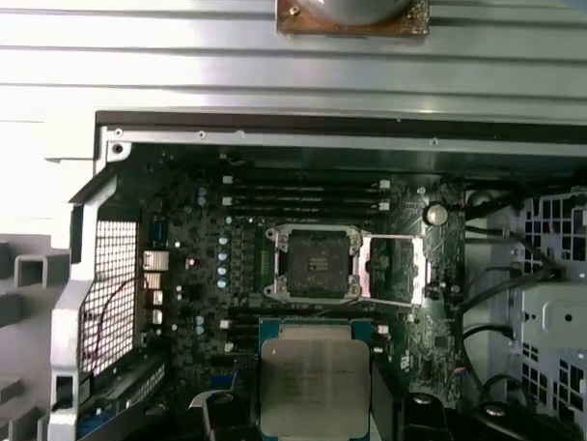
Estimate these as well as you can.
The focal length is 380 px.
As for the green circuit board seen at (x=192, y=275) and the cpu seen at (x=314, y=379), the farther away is the green circuit board.
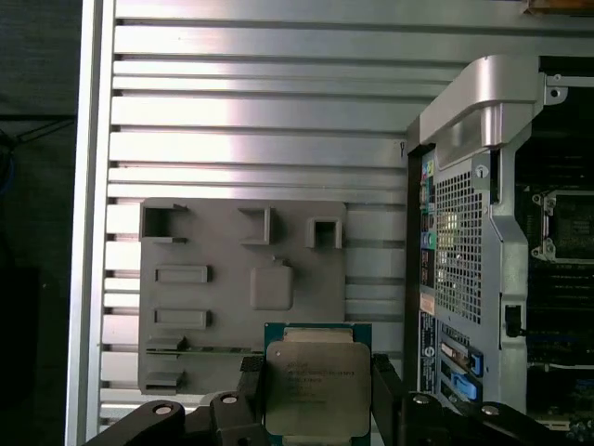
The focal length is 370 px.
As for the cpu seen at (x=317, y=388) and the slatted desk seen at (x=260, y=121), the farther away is the slatted desk.
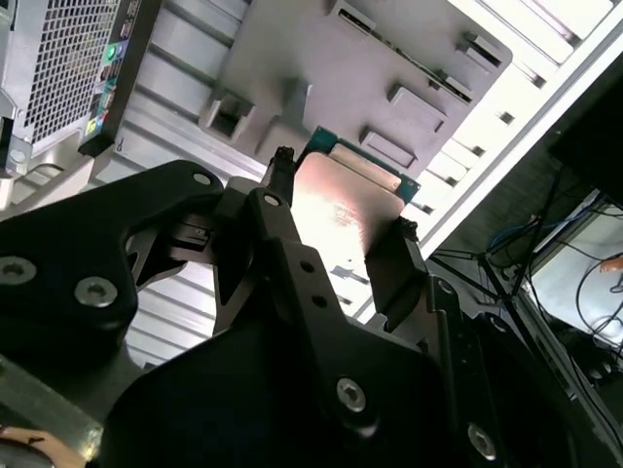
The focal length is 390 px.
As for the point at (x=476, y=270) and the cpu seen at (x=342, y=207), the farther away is the point at (x=476, y=270).
